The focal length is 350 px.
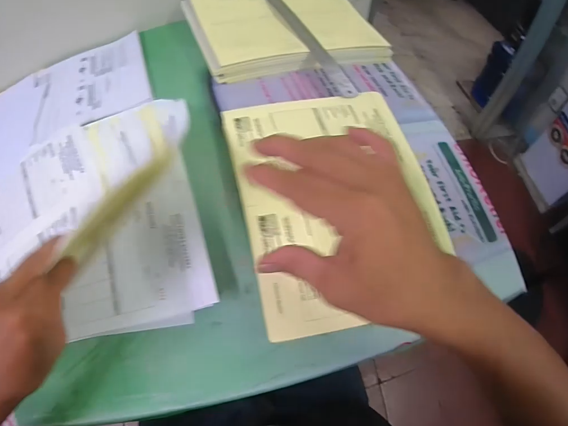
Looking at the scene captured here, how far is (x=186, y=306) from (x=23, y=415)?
22.6cm

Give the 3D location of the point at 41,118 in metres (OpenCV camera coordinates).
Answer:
(-0.366, -0.167, 0.432)

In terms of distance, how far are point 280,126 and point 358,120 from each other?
102 millimetres

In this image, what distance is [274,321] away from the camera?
11.91 inches

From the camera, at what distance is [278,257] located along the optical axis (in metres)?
0.223

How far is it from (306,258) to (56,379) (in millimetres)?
287

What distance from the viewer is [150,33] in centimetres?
54.1

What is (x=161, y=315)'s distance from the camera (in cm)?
29.7

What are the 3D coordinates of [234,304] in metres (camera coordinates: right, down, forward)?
(-0.048, 0.089, 0.327)

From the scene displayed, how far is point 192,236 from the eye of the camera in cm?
32.8

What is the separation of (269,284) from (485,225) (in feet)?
0.970

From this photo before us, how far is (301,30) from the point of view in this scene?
491 mm

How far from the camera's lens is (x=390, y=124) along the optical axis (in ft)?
1.373

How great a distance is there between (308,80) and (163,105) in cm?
21.7

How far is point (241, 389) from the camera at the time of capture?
0.290 m

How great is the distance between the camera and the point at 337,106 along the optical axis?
434 millimetres

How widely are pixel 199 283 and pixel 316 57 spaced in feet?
1.216

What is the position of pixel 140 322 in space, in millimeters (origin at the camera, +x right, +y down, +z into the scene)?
(-133, 103, 294)
